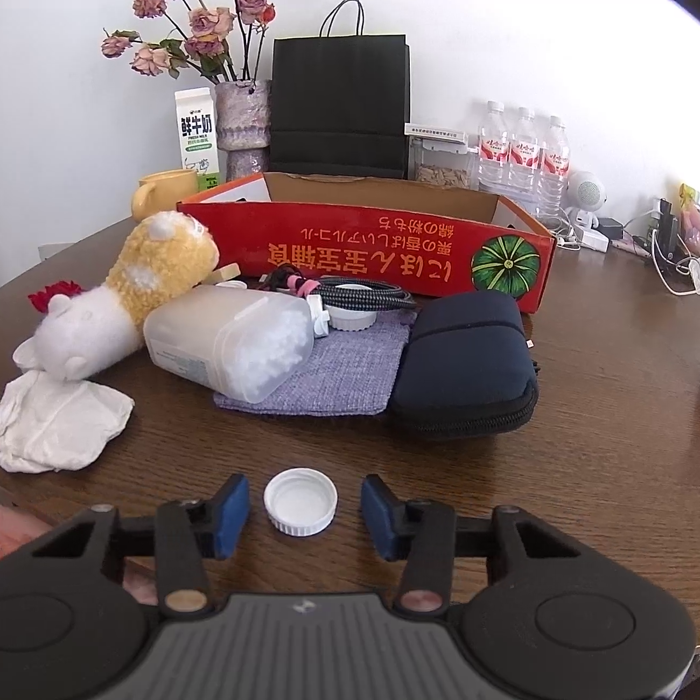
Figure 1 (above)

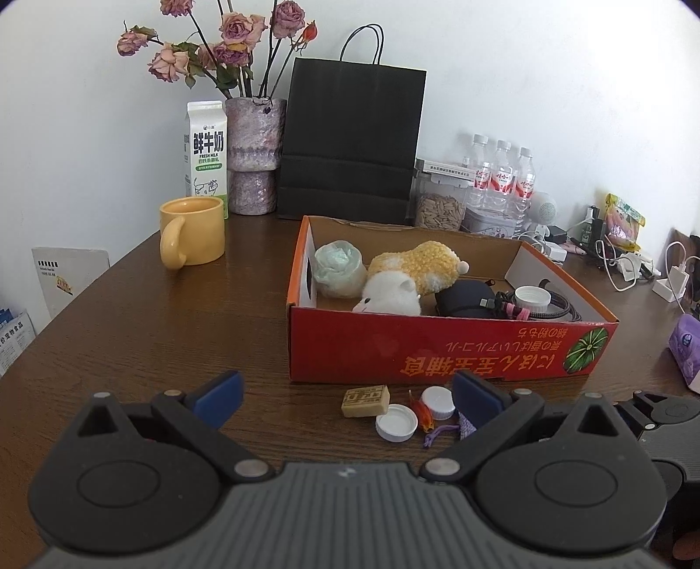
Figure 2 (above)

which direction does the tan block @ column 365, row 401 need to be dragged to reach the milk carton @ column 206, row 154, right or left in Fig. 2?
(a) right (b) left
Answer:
b
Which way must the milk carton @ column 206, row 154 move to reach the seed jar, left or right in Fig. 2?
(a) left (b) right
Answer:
b
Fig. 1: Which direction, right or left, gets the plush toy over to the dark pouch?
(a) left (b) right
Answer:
b
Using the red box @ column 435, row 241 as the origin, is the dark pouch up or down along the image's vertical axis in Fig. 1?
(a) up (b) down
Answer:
b
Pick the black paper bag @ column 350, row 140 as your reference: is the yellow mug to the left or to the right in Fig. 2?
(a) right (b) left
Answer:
b
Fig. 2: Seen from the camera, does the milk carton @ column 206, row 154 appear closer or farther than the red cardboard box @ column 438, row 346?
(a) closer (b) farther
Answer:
b
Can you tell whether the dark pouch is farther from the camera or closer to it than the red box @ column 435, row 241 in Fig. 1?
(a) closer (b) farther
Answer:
a
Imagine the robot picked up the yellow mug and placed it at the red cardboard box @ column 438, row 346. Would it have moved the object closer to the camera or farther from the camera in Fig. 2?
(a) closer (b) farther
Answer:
a
